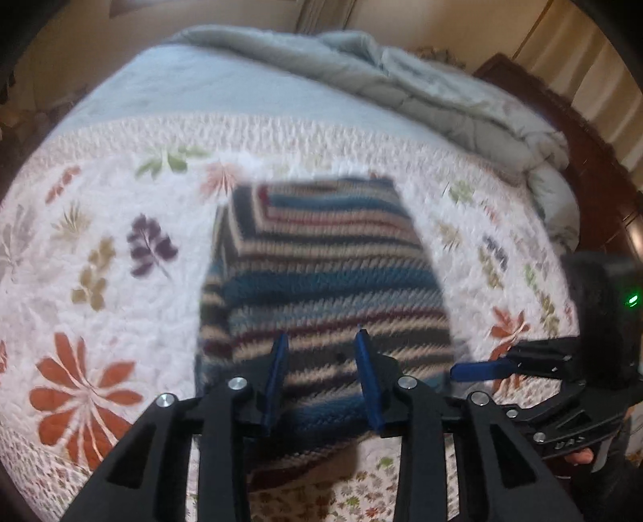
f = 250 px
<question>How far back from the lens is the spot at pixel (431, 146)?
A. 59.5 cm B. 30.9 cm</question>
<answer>A</answer>
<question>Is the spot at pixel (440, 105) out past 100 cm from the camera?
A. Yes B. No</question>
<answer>B</answer>
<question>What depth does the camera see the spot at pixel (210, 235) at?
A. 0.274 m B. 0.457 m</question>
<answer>A</answer>
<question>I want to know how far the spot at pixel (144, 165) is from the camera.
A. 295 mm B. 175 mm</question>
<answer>A</answer>
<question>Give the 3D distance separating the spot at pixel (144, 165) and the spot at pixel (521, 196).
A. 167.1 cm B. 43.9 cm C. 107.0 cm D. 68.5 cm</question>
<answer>C</answer>
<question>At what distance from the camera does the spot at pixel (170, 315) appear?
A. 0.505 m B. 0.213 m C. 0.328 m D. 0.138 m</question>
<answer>B</answer>
